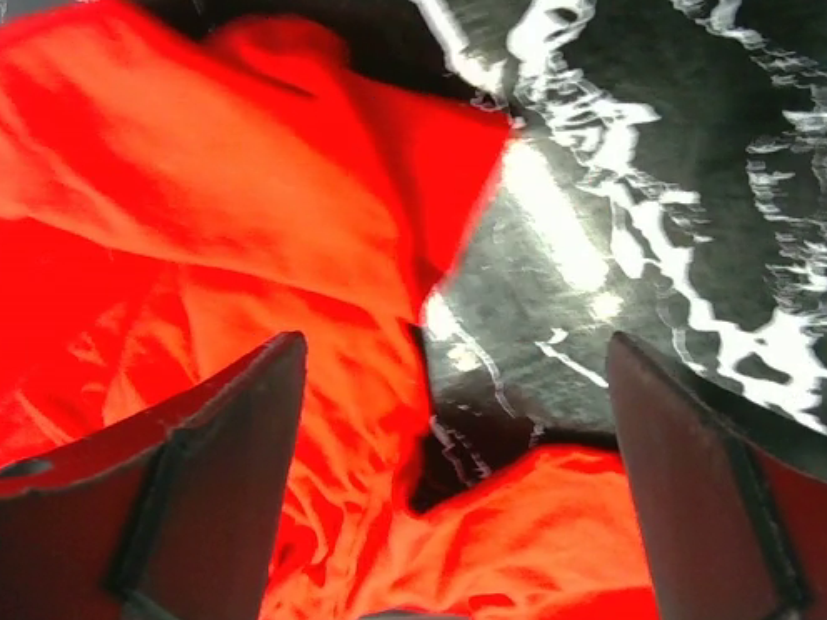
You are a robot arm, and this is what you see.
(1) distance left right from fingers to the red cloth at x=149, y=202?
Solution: Roughly 9.0 centimetres to the left.
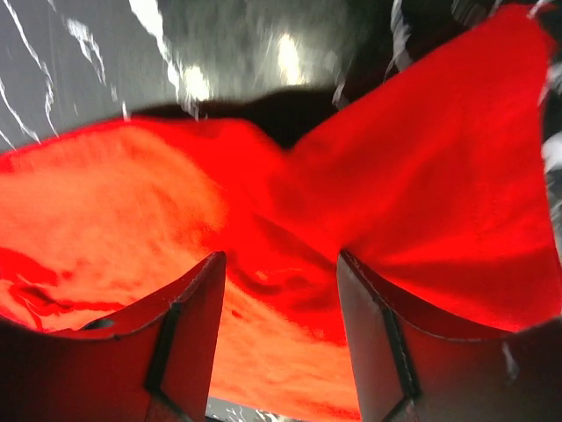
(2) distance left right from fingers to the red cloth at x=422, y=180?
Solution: Roughly 4.7 centimetres to the right.
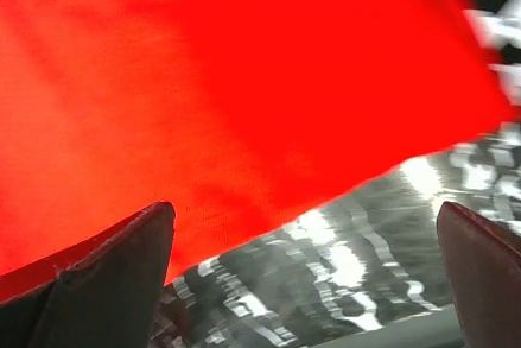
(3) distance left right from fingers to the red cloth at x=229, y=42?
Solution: Roughly 3.2 centimetres to the left.
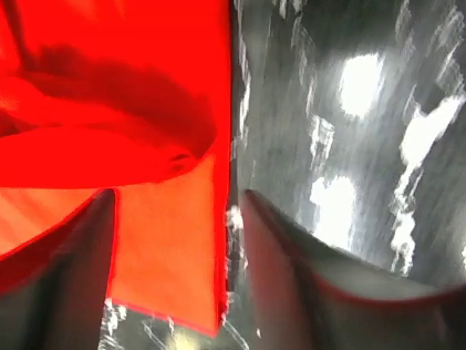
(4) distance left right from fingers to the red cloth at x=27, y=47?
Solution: Roughly 6.6 centimetres to the left.
